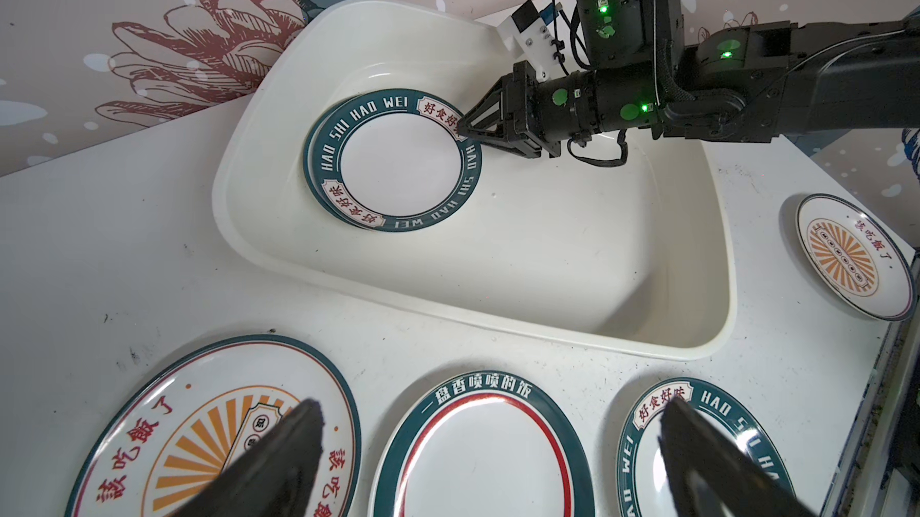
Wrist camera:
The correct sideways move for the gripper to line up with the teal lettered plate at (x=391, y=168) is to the left.
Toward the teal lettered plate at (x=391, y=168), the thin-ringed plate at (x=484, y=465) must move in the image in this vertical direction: up.
